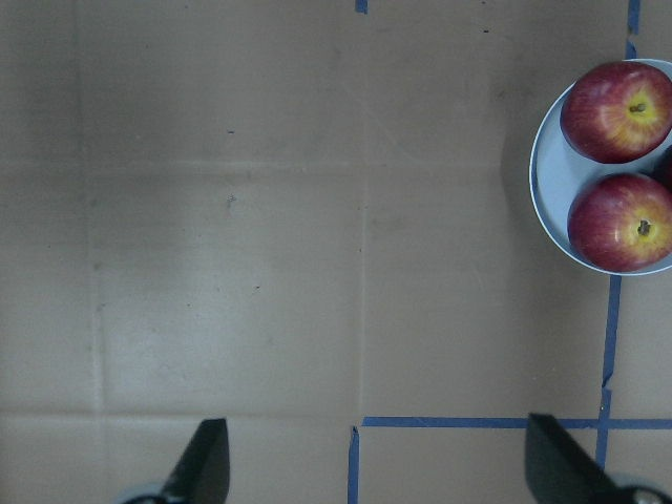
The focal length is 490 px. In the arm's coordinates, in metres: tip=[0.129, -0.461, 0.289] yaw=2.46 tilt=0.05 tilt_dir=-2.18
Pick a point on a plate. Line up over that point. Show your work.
Plate: at (546, 179)
Where the gripper would land: (355, 299)
Gap right in the image ~ 0.171 m
Gap up in the image ~ 0.105 m
Image right, in the arm's axes = (cos(yaw), sin(yaw)) = (cos(2.46), sin(2.46)) = (-0.777, 0.630)
Image up, in the arm's axes = (-sin(yaw), cos(yaw)) = (-0.630, -0.777)
Move = gap right * image right + gap up * image up = 0.171 * (-0.777, 0.630) + 0.105 * (-0.630, -0.777) = (-0.199, 0.026) m
Goal = tip + move = (0.129, -0.461) + (-0.199, 0.026) = (-0.070, -0.435) m
Distance to move = sqrt((-0.199)**2 + 0.026**2) = 0.201 m
Already lined up (within 0.02 m)? 0.201 >= 0.02, so no
